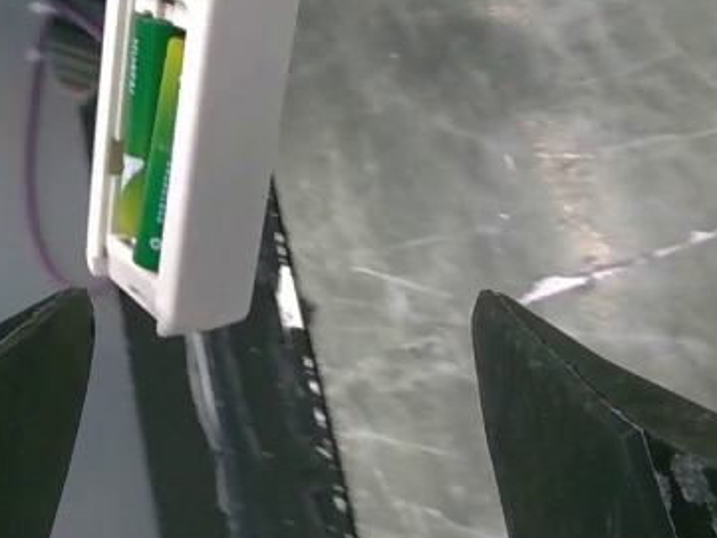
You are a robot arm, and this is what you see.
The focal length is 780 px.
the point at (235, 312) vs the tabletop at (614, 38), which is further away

The tabletop at (614, 38)

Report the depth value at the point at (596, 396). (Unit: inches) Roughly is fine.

4 in

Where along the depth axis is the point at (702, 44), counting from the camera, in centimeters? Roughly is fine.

28 cm

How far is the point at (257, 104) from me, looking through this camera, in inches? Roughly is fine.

5 in

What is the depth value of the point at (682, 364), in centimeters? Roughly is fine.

28 cm

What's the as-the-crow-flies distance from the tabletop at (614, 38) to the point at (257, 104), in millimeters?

207 mm

